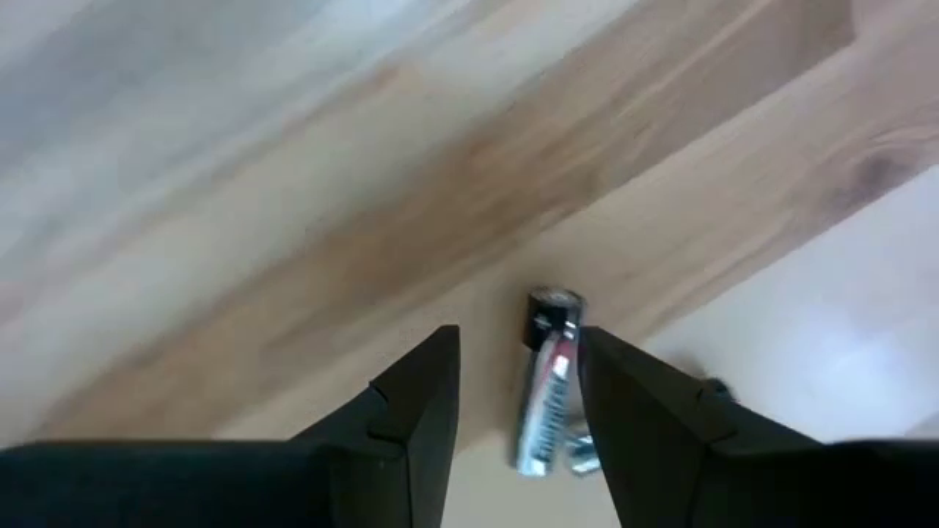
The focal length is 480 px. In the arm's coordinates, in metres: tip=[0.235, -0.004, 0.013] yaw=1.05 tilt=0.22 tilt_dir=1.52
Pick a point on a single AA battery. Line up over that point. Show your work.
Single AA battery: pixel (545, 383)
Spot straight below the gripper: (498, 325)
Gap right in the picture ≈ 0.012 m
Gap up in the picture ≈ -0.014 m
Picture right, in the arm's axes = (cos(yaw), sin(yaw)) = (cos(1.05), sin(1.05)) = (0.498, 0.867)
Picture up, in the arm's axes = (-sin(yaw), cos(yaw)) = (-0.867, 0.498)
Move = gap right × picture right + gap up × picture up = 0.012 × (0.498, 0.867) + (-0.014) × (-0.867, 0.498) = (0.018, 0.003) m
Goal = tip + move = (0.235, -0.004) + (0.018, 0.003) = (0.253, -0.001) m
Length of the move = √(0.018² + 0.003²) = 0.018 m
Lined up before the move (within 0.02 m)? 0.018 < 0.02, so yes
